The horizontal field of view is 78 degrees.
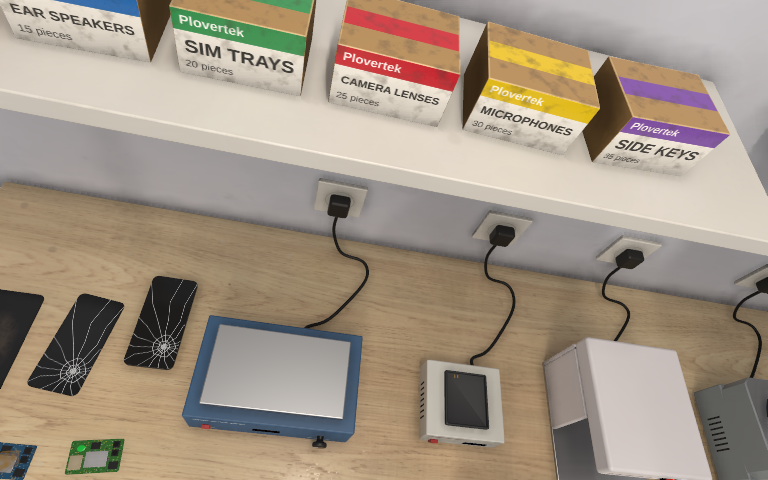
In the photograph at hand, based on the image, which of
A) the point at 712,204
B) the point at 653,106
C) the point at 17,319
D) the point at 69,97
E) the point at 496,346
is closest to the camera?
the point at 69,97

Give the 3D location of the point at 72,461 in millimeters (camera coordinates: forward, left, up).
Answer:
(649, 427, -304)

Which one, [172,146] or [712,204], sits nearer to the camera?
[712,204]

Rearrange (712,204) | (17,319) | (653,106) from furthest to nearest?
(17,319)
(712,204)
(653,106)

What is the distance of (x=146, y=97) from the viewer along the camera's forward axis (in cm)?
37.1

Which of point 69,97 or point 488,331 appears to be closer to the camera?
point 69,97

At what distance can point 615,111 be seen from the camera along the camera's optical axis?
16.71 inches

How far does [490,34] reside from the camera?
417 millimetres

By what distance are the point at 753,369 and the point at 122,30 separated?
1.235m

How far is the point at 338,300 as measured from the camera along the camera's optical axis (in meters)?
0.865

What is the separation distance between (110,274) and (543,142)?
0.721 m

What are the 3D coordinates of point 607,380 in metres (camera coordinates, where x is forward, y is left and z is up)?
(0.737, -0.348, -0.219)

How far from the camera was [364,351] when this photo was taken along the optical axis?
2.710 ft

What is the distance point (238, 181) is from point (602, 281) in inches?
30.55

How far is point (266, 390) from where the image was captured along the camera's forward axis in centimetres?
67.3

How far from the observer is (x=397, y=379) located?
0.813m

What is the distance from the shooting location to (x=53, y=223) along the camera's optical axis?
82.0cm

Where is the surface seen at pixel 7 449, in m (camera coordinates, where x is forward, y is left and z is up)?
(0.641, 0.509, -0.283)

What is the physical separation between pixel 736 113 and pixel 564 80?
380 mm

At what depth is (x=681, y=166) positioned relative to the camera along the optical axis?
457mm

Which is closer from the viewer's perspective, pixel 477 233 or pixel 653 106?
pixel 653 106

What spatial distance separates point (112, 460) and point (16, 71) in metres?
0.541

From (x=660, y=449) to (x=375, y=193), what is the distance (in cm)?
58.4
